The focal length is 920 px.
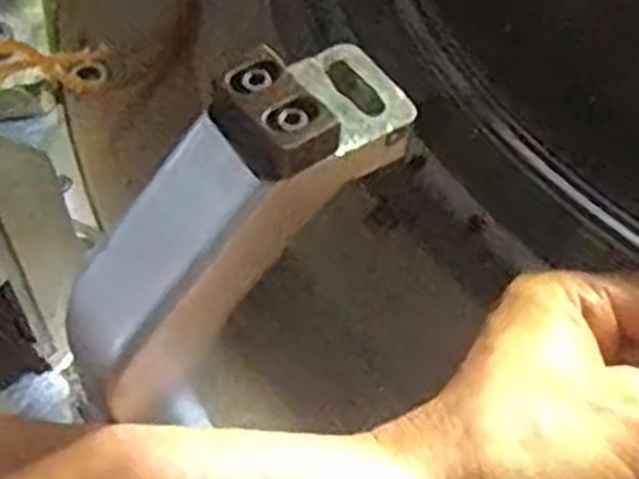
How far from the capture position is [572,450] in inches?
9.86

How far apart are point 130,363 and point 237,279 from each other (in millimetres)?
40

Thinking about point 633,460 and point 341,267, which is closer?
point 633,460

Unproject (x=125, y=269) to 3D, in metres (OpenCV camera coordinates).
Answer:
(-0.056, 0.009, 0.262)

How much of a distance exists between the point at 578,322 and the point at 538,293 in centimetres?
1.5

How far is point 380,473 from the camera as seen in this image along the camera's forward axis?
0.259 metres

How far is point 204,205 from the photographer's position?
244mm

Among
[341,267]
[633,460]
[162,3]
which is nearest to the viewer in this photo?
[633,460]

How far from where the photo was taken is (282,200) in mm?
247

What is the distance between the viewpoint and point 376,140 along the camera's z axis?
25.0 centimetres

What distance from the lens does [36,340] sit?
35.7 centimetres

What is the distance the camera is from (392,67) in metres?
0.478

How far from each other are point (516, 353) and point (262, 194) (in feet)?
0.303

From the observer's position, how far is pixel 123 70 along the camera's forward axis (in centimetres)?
47.3

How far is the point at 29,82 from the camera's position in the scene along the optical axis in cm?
43.8

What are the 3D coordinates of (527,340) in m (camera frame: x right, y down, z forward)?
(0.060, 0.030, 0.280)

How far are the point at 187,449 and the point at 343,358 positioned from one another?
148mm

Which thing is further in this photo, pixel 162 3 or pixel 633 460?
pixel 162 3

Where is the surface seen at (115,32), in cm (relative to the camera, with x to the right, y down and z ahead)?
(-12.0, -12.1, 52.8)

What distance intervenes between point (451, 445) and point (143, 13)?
0.356 metres

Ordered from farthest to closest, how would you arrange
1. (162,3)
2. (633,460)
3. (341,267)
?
(162,3)
(341,267)
(633,460)

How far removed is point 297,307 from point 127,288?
0.510 feet
